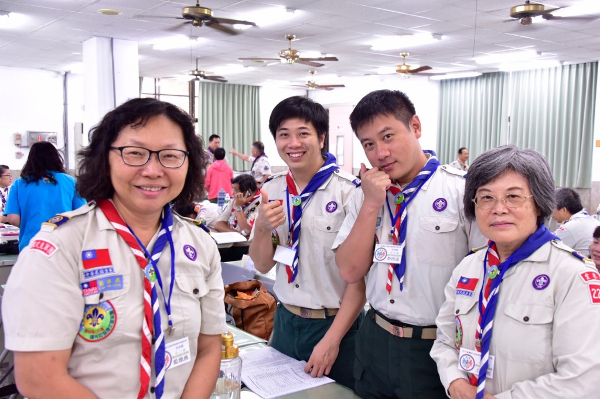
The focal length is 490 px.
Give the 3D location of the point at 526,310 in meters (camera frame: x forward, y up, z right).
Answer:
(1.39, -0.31, 0.64)

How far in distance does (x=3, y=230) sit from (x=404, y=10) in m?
5.57

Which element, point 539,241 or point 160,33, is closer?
point 539,241

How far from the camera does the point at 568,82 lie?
1033cm

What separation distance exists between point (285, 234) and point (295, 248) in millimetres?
139

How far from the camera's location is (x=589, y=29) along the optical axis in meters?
7.25

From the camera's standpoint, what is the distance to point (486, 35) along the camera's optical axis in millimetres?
7715

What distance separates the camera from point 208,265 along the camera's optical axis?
144cm

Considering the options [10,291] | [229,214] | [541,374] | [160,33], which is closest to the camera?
[10,291]

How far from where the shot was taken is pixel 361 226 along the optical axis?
1812 millimetres

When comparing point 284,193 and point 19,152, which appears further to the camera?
point 19,152

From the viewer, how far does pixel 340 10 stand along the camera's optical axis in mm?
6410

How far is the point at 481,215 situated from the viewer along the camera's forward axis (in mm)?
1502

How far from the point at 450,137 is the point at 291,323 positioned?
443 inches

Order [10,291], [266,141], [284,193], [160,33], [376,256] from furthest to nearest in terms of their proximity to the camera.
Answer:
1. [266,141]
2. [160,33]
3. [284,193]
4. [376,256]
5. [10,291]

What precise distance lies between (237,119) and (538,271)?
42.4 ft

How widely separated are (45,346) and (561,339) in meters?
1.29

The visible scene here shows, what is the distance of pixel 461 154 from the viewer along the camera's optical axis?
11352 millimetres

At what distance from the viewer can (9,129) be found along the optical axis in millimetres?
10430

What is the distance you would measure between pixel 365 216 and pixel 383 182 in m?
0.14

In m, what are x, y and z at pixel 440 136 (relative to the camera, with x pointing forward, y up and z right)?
(12.80, 1.65, 3.65)

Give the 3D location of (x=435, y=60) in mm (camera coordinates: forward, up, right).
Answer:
(10078, 2850, 2766)

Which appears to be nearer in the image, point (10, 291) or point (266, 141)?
point (10, 291)
